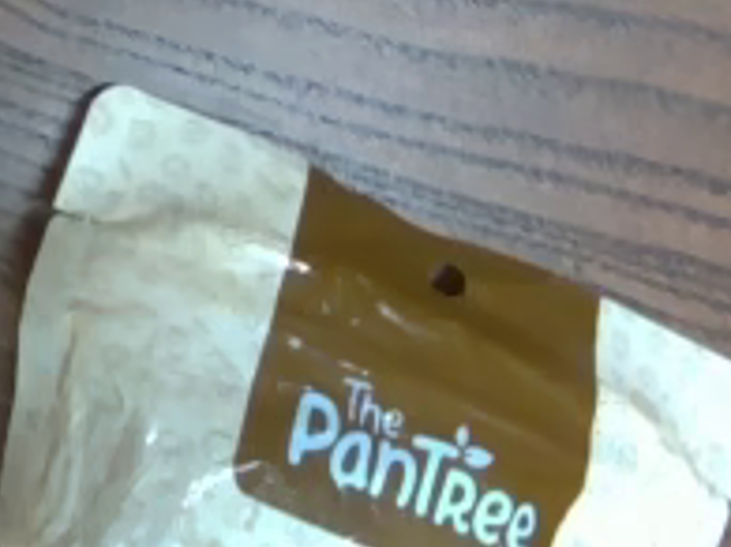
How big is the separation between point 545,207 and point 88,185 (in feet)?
0.312

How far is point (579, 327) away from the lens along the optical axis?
26.2 centimetres

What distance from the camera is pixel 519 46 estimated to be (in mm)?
258

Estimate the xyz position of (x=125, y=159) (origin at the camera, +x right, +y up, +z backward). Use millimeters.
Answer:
(-45, 21, -226)

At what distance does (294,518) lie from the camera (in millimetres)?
218

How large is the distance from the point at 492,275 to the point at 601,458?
4.0 cm

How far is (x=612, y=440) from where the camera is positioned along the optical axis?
25.3 cm

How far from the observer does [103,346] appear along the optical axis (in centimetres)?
20.9

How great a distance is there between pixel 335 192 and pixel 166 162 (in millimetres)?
34

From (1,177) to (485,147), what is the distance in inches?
3.84

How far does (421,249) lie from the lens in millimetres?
249

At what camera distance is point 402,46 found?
0.250 m

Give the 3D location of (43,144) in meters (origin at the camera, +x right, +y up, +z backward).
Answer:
(-0.061, 0.025, -0.227)

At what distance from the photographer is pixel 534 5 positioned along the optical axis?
258mm

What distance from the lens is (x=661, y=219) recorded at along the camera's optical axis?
274 millimetres

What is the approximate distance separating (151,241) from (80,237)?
1.3cm

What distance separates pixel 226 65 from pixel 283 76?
11 millimetres

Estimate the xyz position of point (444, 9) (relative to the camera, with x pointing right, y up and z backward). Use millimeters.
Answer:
(14, 53, -252)
